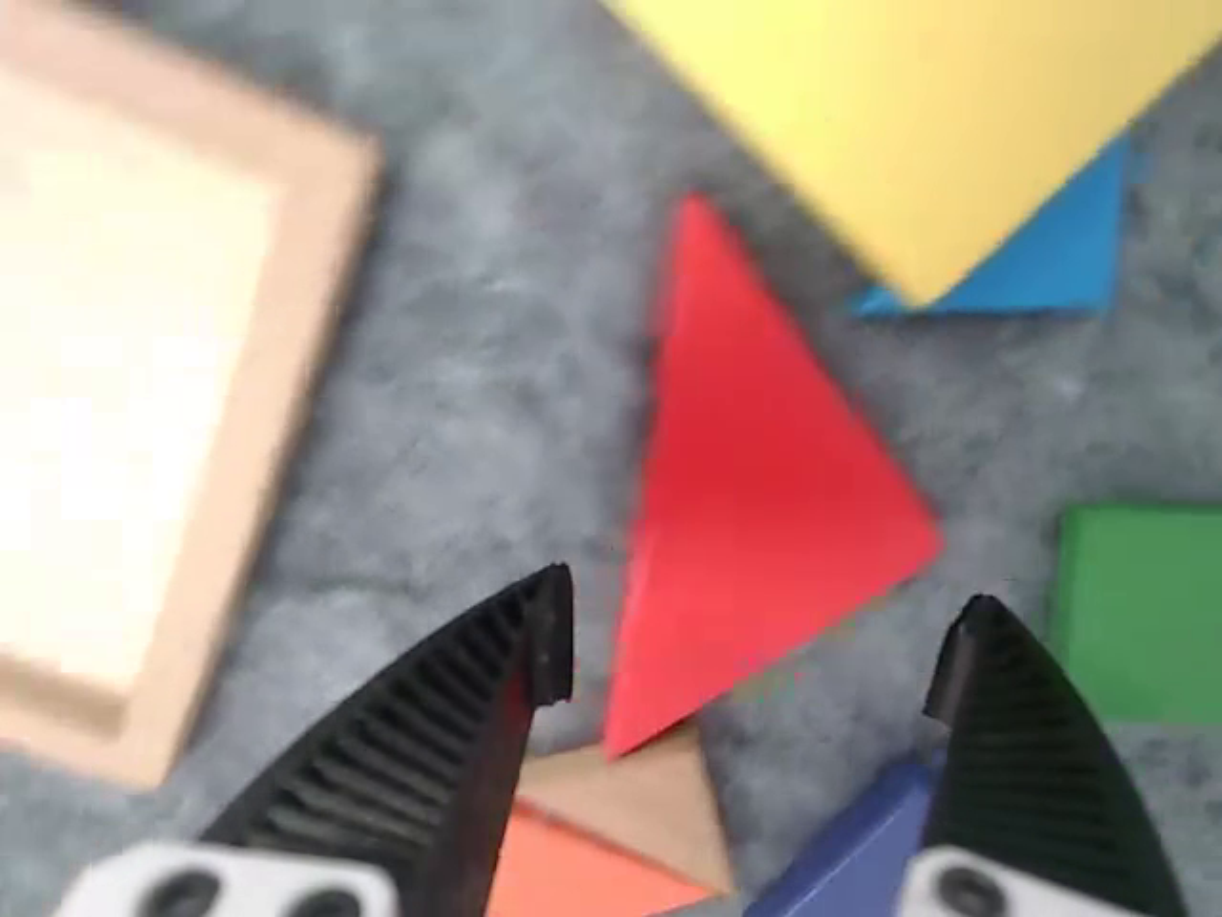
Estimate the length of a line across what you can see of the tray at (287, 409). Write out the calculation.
Actual size ≈ 10.7 cm
Edges: (189, 56), (189, 725)
Size in the image = 725 - 56 = 669 px
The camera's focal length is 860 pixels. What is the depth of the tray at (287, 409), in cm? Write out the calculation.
Distance = focal length * actual size / size in the image = 860 * 10.7 / 669 = 13.8 cm
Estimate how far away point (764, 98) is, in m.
0.107
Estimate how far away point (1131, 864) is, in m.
0.076
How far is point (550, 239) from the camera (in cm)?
12.7
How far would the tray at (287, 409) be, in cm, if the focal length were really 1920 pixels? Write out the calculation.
Distance = focal length * actual size / size in the image = 1920 * 10.7 / 669 = 30.7 cm
